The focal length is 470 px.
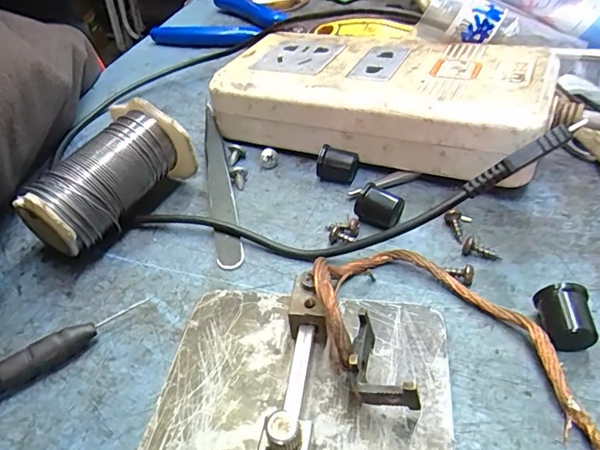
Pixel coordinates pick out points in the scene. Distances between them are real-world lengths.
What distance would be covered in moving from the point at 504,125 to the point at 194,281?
0.404 ft

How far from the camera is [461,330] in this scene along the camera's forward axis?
0.144 meters

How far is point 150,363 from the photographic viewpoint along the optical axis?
0.145 meters

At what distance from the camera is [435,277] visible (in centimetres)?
15.7

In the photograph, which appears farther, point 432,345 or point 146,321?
point 146,321

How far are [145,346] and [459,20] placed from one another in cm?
18.4

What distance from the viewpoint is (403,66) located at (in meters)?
0.198

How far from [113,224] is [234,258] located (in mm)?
48

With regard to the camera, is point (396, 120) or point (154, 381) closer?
point (154, 381)

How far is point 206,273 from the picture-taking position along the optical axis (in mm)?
171

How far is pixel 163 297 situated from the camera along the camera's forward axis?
0.537 feet

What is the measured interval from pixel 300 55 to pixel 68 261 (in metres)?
0.138

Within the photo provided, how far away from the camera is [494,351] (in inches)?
5.39

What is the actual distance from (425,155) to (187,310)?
0.109 metres

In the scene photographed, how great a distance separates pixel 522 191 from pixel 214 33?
0.784 ft

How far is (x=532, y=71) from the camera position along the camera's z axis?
0.181 m

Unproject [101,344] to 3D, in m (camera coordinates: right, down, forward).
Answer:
(-0.065, 0.039, 0.151)

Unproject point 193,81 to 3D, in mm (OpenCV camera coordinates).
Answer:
(-68, -91, 296)

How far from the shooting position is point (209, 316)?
150mm

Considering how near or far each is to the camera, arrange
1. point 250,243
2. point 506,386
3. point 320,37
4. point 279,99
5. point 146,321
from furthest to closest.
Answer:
point 320,37 > point 279,99 > point 250,243 > point 146,321 > point 506,386

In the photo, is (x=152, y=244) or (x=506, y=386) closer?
(x=506, y=386)

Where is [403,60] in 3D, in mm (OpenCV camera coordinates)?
(45, -72, 204)

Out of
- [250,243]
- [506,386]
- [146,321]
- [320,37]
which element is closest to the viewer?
[506,386]
